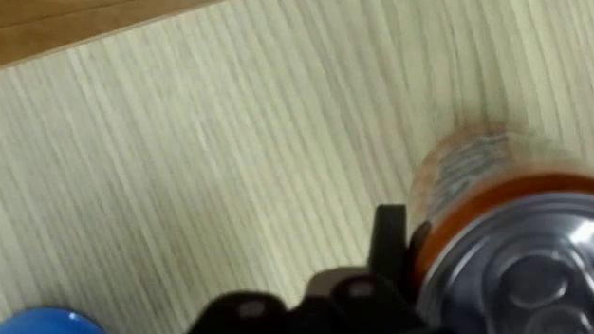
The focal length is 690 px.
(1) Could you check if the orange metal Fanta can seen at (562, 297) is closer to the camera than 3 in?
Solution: No
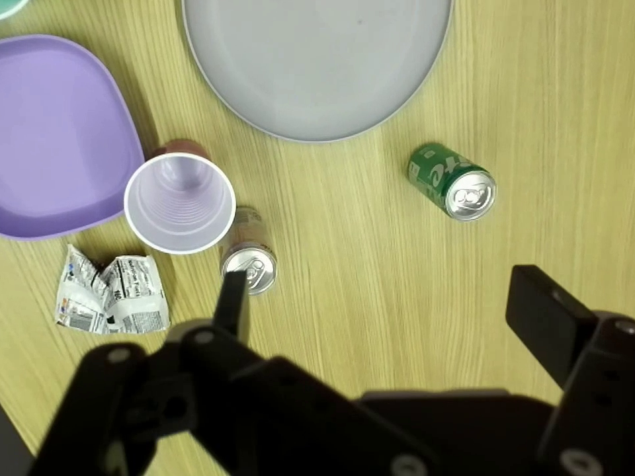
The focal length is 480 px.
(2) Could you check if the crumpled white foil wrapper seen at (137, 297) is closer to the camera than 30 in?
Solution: Yes
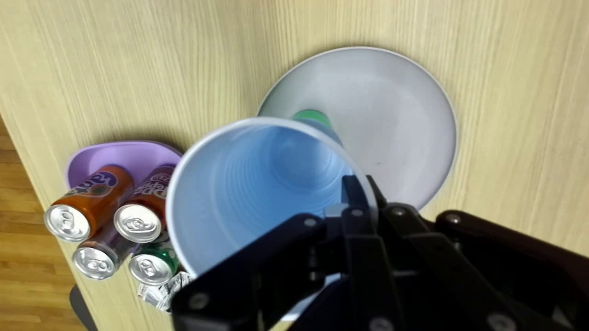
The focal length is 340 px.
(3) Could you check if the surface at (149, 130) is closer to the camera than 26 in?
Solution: Yes
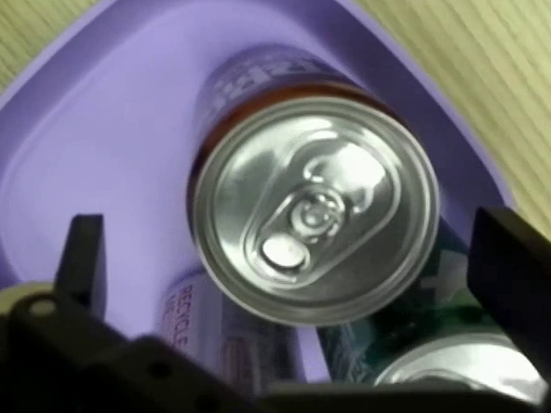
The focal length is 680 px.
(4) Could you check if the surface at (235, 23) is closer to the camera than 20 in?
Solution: Yes
